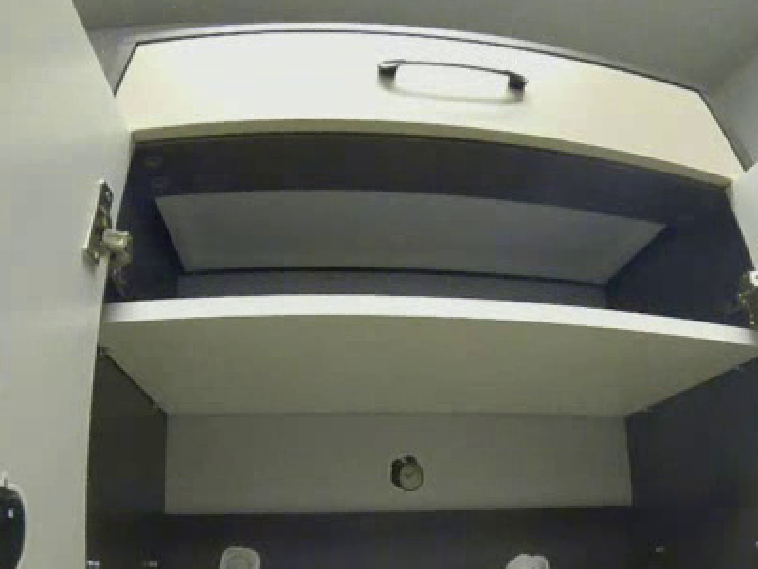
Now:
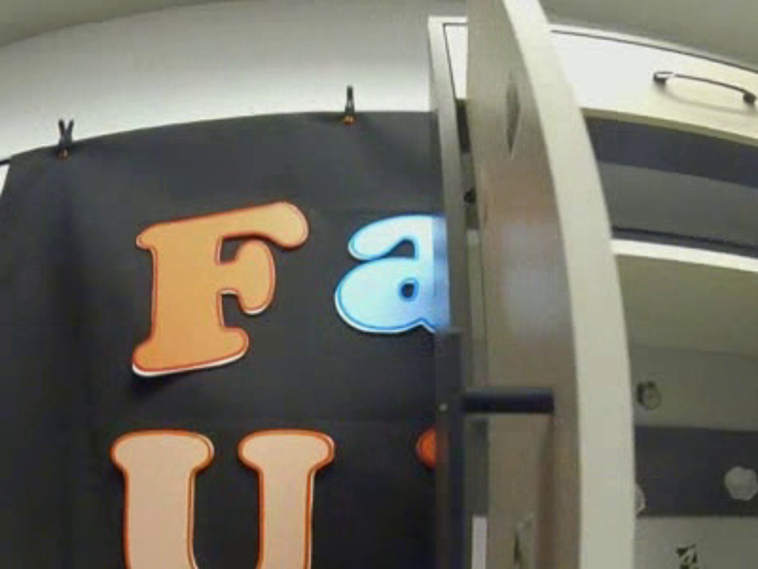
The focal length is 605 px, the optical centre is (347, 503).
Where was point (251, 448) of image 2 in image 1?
out of view
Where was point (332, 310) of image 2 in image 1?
hidden
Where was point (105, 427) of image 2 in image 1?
out of view
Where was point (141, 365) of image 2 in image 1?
out of view
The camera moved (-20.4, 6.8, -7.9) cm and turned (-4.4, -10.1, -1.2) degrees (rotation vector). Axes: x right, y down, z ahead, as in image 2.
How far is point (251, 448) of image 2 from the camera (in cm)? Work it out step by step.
Same point in image 1: out of view, so can't triangulate
Depth ≈ 82.1 cm
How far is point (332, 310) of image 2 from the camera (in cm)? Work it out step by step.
Same point in image 1: hidden, so can't triangulate
Depth ≈ 82.6 cm
